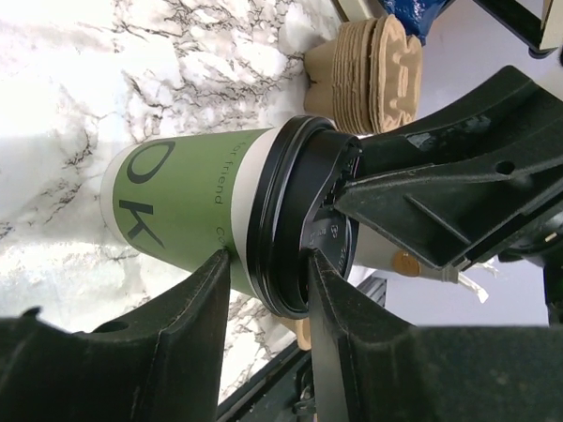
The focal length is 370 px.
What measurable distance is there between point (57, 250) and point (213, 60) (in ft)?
0.52

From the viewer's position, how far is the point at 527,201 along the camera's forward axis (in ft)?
0.57

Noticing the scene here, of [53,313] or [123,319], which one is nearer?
[123,319]

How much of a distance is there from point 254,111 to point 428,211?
178 mm

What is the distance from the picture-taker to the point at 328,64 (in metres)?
0.35

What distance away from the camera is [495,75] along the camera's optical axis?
0.20 meters

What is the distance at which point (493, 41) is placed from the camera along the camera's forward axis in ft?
2.08

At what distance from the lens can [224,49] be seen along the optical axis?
26.4 centimetres

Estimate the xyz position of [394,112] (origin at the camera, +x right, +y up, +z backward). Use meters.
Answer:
(0.124, 0.108, -0.400)

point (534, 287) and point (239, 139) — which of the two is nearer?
point (239, 139)

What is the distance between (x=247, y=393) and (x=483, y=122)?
31.1 centimetres

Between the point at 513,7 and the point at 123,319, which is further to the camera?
the point at 513,7

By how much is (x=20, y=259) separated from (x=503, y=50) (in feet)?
2.45

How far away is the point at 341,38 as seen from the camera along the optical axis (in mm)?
330

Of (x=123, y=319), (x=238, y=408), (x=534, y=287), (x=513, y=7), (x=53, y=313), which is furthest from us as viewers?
(x=534, y=287)

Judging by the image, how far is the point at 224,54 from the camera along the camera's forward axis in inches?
10.43

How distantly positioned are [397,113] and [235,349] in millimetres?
294

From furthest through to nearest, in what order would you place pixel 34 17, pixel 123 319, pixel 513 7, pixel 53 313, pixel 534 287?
pixel 534 287 > pixel 513 7 > pixel 53 313 > pixel 34 17 > pixel 123 319

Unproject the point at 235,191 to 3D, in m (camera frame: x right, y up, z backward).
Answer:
(-0.017, 0.007, -0.138)

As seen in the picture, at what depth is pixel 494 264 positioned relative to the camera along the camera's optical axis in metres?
0.68

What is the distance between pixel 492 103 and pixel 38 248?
237mm

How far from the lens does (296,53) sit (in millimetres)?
355

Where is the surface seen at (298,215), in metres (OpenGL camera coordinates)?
(0.006, -0.001, -0.130)
